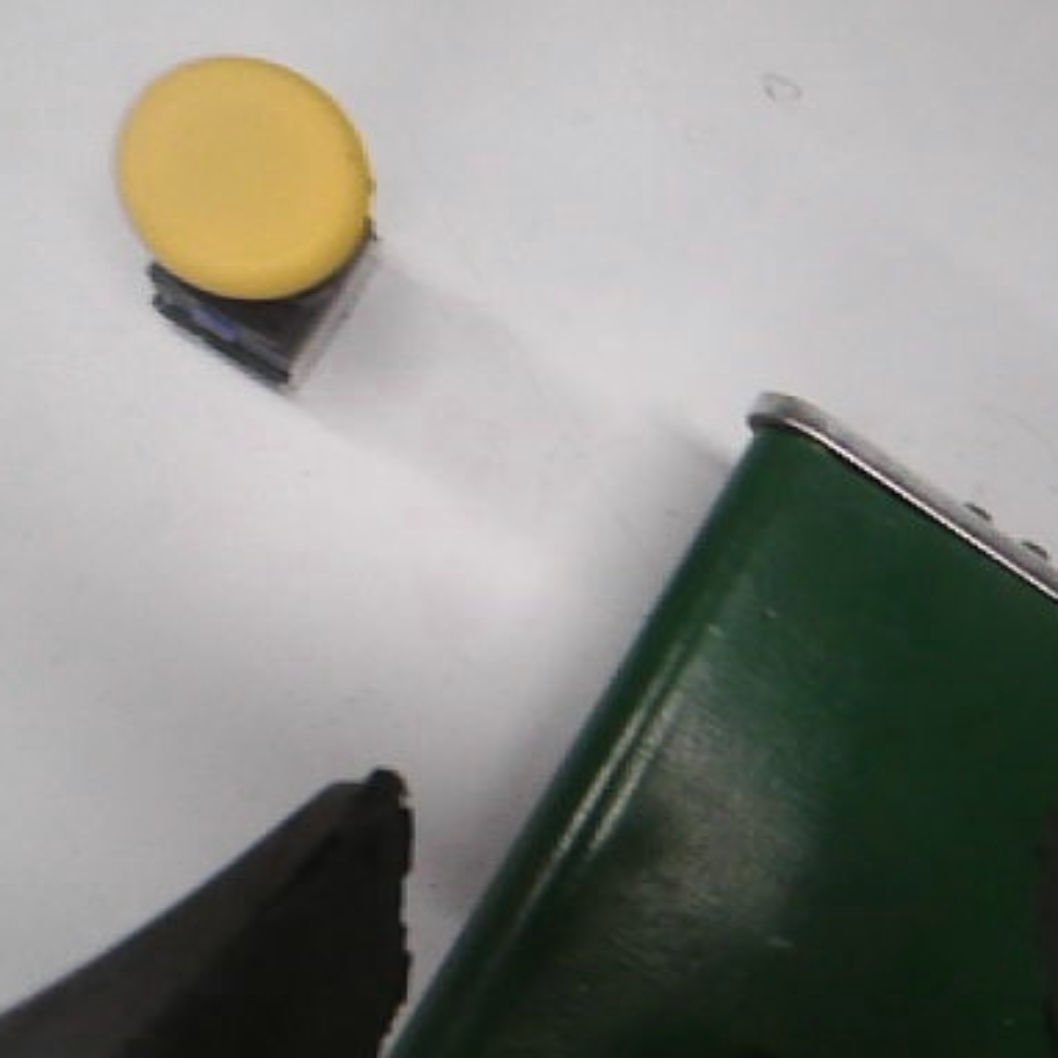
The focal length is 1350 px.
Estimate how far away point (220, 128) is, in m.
0.22
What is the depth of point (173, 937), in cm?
8.9
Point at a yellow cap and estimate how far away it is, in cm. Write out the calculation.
Location: (242, 162)
Edge pixels: (245, 59), (245, 297)
Apparent size = 297 - 59 = 238 px
Physical size ≈ 3.8 cm
Depth = focal length · physical size / apparent size = 1350 · 3.8 / 238 = 21.6 cm
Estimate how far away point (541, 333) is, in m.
0.30
